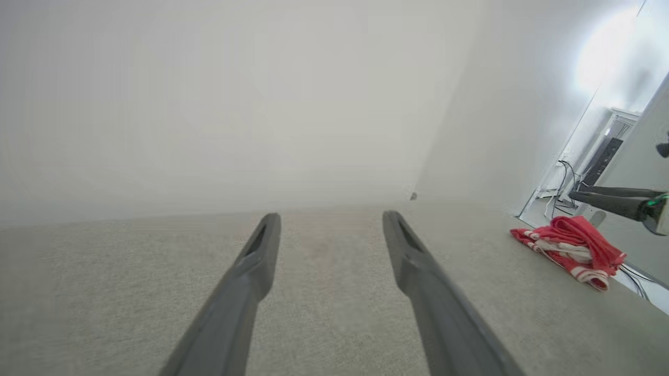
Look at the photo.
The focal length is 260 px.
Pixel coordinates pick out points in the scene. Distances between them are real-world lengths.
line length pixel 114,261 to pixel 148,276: 4.1 cm
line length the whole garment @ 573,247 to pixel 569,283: 5.9 cm
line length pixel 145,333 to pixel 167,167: 30.1 cm
